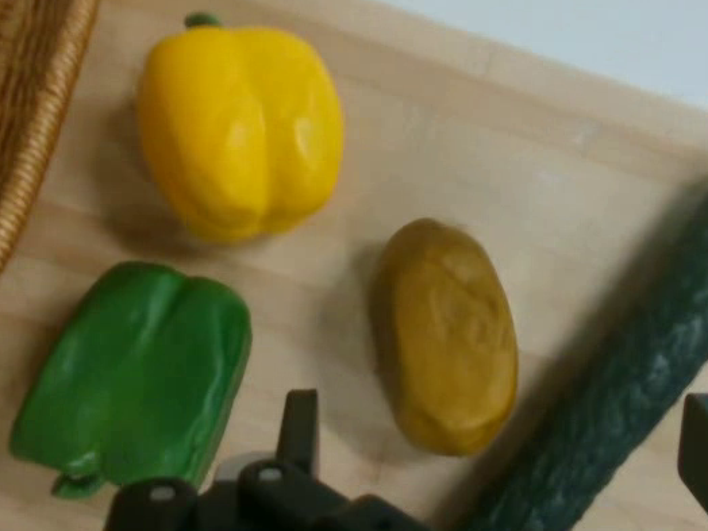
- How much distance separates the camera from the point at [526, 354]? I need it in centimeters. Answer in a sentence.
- From the lens, the point at [526, 354] is about 34.9 cm away.
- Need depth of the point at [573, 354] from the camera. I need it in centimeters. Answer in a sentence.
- Looking through the camera, the point at [573, 354] is about 35.1 cm away.
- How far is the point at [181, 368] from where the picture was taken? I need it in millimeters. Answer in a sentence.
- The point at [181, 368] appears at a camera distance of 272 mm.
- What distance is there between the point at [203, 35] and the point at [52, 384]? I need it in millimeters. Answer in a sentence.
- The direct distance between the point at [203, 35] and the point at [52, 384] works out to 130 mm.
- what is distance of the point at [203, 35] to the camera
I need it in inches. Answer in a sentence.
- In this image, the depth of the point at [203, 35] is roughly 11.4 in.
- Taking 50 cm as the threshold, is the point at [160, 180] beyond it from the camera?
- No.
